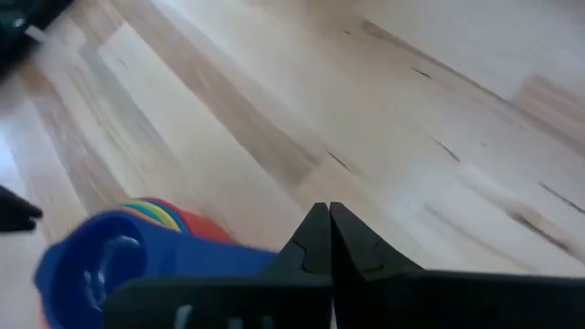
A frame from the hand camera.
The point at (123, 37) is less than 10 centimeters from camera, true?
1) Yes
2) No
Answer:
2)
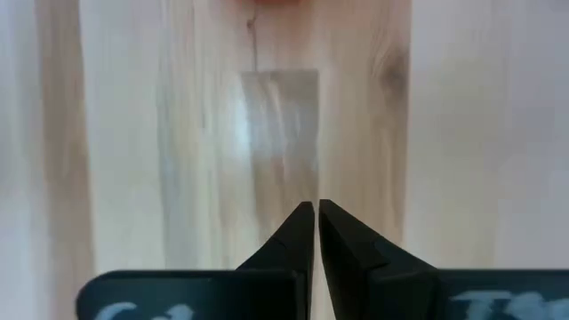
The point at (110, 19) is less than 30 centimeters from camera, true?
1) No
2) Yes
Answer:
2)
